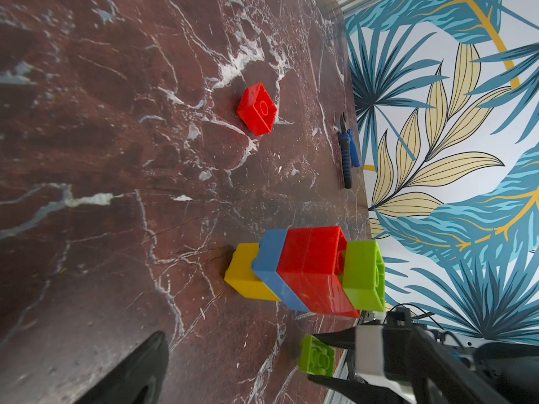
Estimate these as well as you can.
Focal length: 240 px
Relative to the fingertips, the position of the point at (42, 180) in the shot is higher.
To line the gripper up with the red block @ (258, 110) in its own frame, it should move 1.1 in left and 2.2 in up.
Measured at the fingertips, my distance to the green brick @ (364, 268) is 2.8 in.
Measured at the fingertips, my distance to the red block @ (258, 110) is 7.5 in.
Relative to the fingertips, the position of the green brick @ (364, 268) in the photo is higher.
